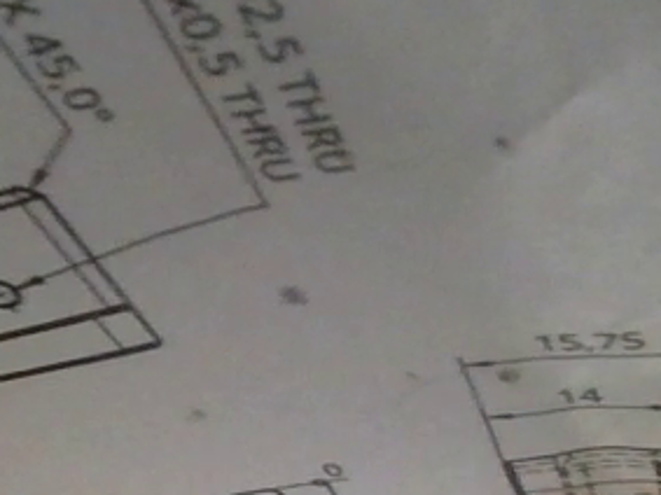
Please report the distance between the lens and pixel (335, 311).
6.7 cm.
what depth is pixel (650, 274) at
6.5 cm.
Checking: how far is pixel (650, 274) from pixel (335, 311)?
2.2 cm.
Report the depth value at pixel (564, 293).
6.6 cm.
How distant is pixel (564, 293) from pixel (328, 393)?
2.0 cm.
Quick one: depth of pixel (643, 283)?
6.5 cm.
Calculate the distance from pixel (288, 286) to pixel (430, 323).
1.1 cm.
